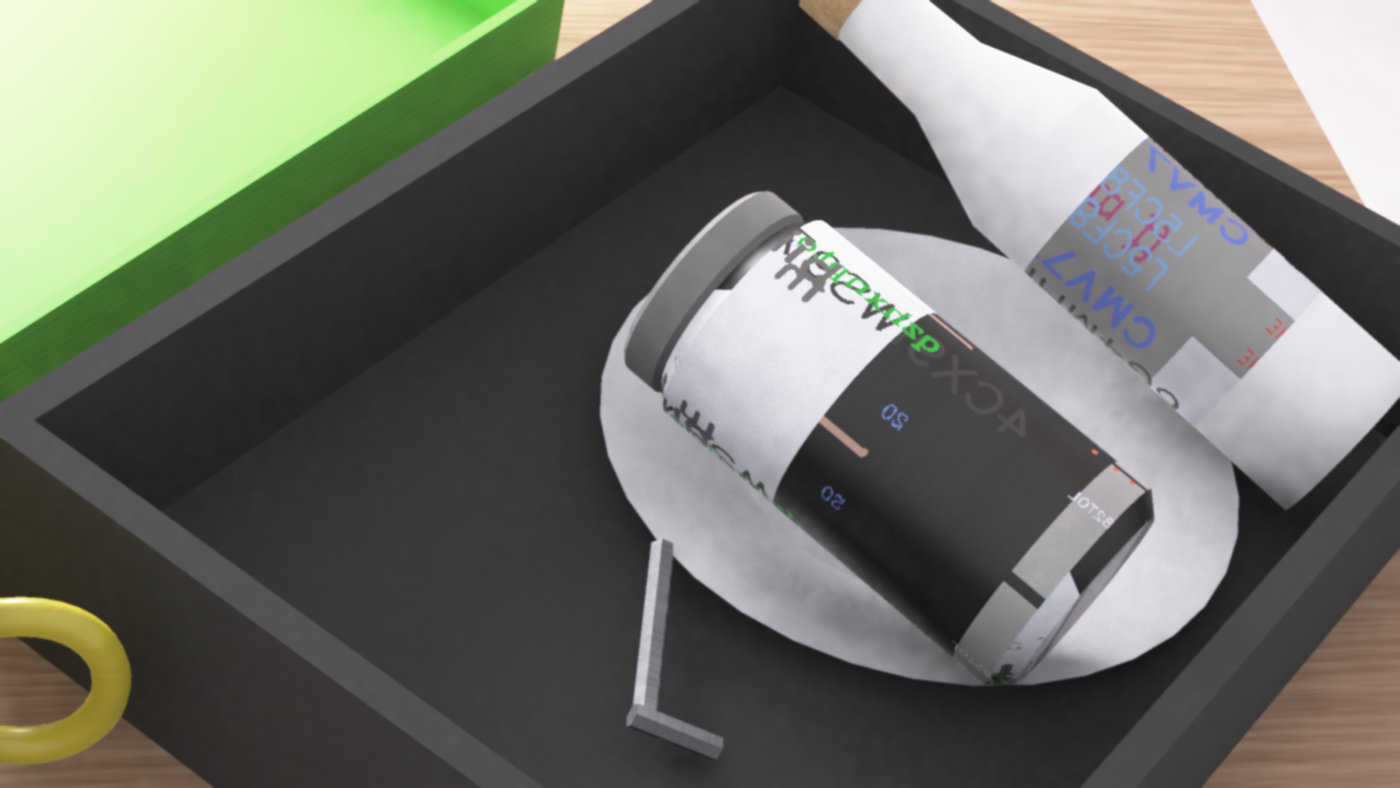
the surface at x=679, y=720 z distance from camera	77 cm
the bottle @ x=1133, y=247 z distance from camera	86 cm
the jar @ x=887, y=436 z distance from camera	76 cm
